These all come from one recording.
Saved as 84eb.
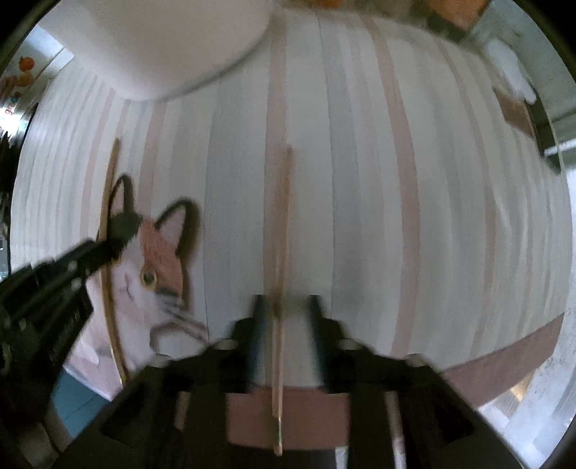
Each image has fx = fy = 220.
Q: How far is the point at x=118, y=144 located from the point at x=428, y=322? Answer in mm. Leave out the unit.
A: 262
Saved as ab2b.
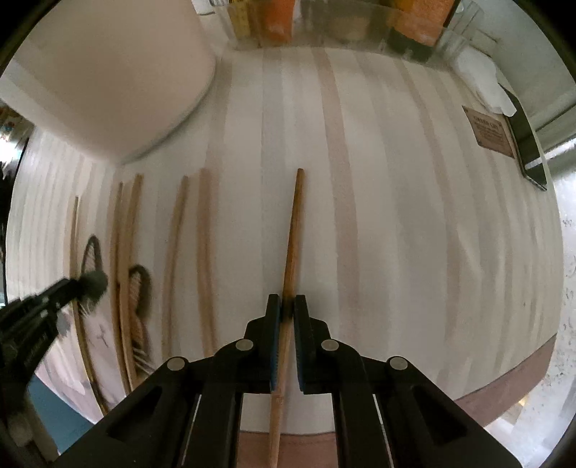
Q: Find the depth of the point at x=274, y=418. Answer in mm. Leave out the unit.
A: 126
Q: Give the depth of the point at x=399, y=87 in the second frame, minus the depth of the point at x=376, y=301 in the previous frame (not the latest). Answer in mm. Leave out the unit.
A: 25
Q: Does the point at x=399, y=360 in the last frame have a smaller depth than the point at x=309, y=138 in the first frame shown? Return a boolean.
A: true
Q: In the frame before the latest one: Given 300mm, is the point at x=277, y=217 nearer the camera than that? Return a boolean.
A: true
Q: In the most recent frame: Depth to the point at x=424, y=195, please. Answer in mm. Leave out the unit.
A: 136
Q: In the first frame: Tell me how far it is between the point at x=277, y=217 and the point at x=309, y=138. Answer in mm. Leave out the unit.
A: 50
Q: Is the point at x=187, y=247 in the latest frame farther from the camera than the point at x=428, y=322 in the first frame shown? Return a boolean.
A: true
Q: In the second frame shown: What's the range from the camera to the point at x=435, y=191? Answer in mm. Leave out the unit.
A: 135
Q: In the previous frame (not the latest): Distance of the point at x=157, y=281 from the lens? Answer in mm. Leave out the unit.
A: 120
